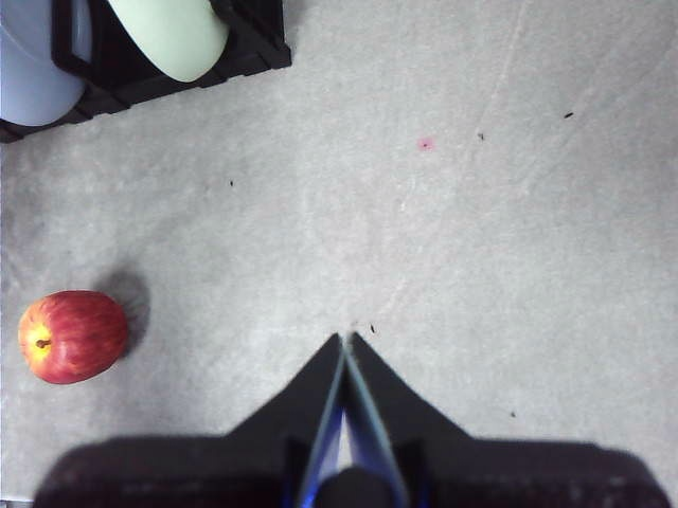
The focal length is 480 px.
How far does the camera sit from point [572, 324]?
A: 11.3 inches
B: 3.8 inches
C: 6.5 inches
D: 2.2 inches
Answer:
A
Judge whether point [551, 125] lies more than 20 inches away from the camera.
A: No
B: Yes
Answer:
A
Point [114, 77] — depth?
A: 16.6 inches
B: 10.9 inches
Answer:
A
